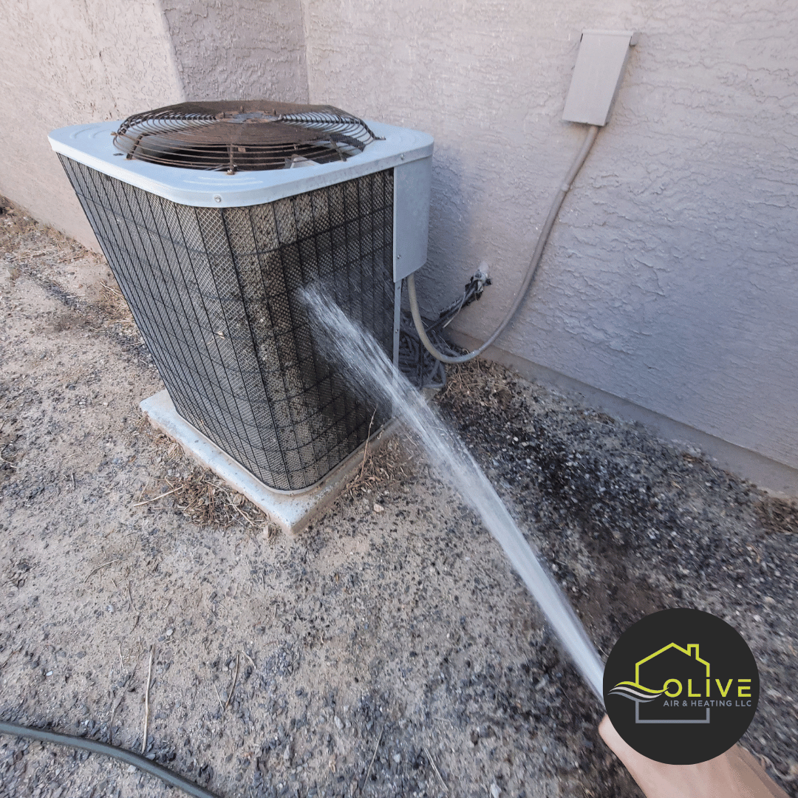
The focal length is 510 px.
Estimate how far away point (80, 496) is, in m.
1.558
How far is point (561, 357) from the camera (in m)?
1.851
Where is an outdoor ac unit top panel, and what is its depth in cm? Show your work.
Location: (241, 182)
Edges: (52, 147), (429, 157)
Span in pixels = sqrt((429 - 52)**2 + (157 - 147)**2) = 377 px
True span ~ 73.7 cm
Distance from the camera = focal length * true span / span in pixels = 510 * 73.7 / 377 = 99.7 cm
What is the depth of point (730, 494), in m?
1.622
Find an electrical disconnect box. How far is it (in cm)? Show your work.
Location: (598, 75)
Edges: (580, 121), (615, 30)
Span in pixels = sqrt((615 - 580)**2 + (121 - 30)**2) = 97 px
True span ~ 25.0 cm
Distance from the camera = focal length * true span / span in pixels = 510 * 25.0 / 97 = 131.4 cm
